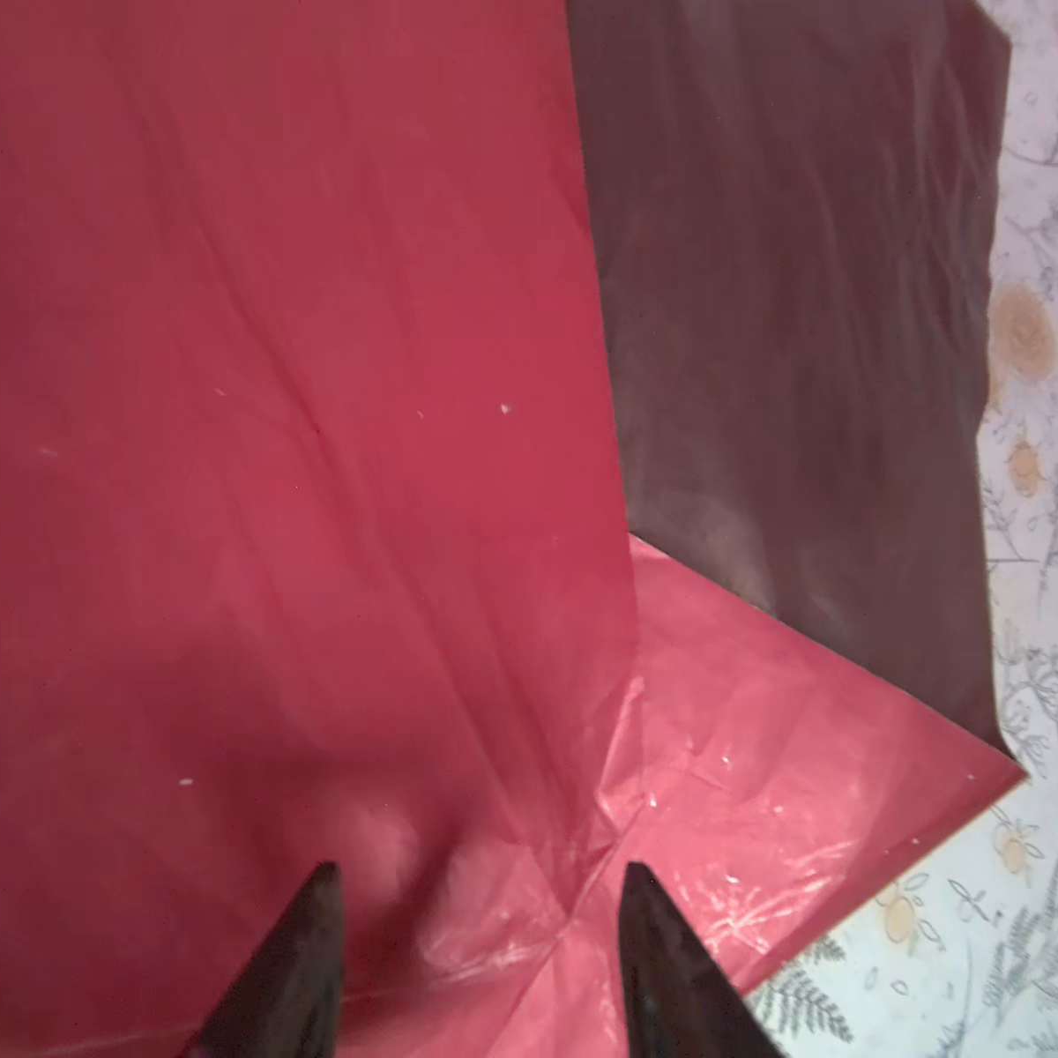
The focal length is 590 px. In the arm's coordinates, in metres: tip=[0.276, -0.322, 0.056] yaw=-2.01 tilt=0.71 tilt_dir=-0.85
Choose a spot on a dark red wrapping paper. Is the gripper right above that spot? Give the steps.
Dark red wrapping paper: pixel (159, 592)
Spot straight below the gripper: (416, 826)
Offset right in the picture ≈ -0.055 m
Offset up in the picture ≈ 0.048 m
Picture right, in the arm's axes = (cos(yaw), sin(yaw)) = (cos(-2.01), sin(-2.01)) = (-0.425, -0.905)
Picture up, in the arm's axes = (-sin(yaw), cos(yaw)) = (0.905, -0.425)
Move = offset right * picture right + offset up * picture up = -0.055 * (-0.425, -0.905) + 0.048 * (0.905, -0.425) = (0.067, 0.029) m
Target = tip + move = (0.276, -0.322) + (0.067, 0.029) = (0.343, -0.293) m
Length of the move = sqrt(0.067^2 + 0.029^2) = 0.073 m
Lined up (within 0.02 m)? 0.073 >= 0.02, so no
